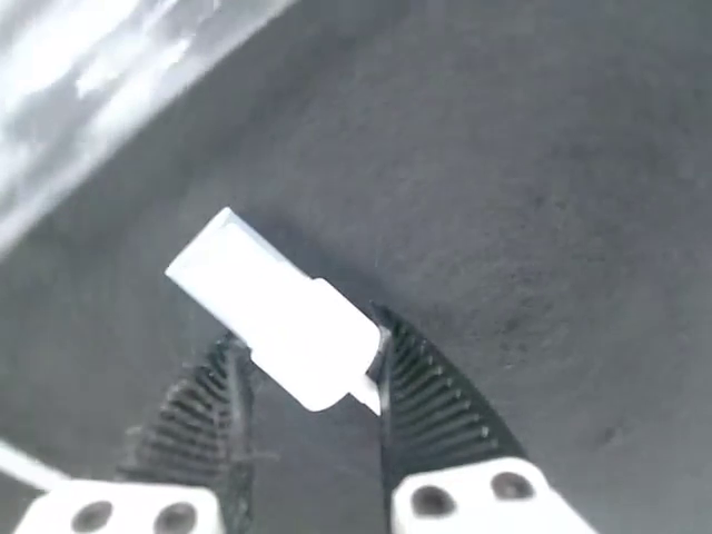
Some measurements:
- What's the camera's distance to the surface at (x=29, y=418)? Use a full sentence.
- From the look of it, the surface at (x=29, y=418) is 0.129 m from the camera.
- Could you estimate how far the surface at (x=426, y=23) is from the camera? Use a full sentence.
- Looking through the camera, the surface at (x=426, y=23) is about 0.099 m away.
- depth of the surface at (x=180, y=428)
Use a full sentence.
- Relative to the camera, the surface at (x=180, y=428) sits at a depth of 0.093 m.
